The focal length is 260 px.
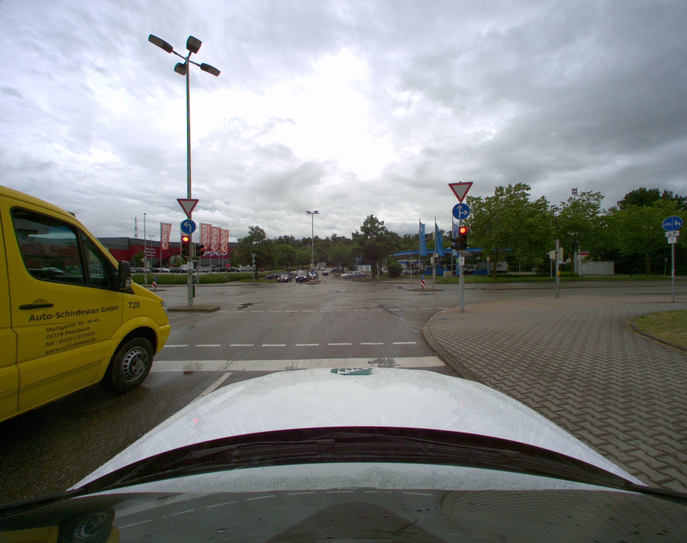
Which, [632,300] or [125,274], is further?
[632,300]

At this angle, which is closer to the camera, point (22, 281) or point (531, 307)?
point (22, 281)

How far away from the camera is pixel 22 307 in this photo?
86.1 inches

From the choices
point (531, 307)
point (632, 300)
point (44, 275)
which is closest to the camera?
point (44, 275)

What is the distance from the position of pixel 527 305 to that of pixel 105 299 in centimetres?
1226

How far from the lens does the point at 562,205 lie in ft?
123

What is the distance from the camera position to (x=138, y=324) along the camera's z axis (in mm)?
3406

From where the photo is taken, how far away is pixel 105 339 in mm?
2956

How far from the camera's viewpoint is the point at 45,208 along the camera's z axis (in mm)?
2450

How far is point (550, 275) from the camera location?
41.4 m

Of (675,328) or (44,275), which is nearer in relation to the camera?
(44,275)

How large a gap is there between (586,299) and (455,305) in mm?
6649

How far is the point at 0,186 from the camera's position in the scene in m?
2.13

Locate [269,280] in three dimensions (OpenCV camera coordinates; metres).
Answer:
(-14.29, 1.83, 46.82)

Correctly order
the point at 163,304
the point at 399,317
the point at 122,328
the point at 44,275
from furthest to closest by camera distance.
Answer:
the point at 399,317 → the point at 163,304 → the point at 122,328 → the point at 44,275

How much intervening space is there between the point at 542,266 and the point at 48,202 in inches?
2063

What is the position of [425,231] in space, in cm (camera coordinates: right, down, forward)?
(1361, -665, 4522)

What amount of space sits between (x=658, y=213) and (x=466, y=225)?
103ft

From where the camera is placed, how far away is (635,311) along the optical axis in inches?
315

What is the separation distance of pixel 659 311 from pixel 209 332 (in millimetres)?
12667

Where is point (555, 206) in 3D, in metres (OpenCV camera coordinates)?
(28.90, -8.68, 35.90)

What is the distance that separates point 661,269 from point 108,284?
7559 centimetres

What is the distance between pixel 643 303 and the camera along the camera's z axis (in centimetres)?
994
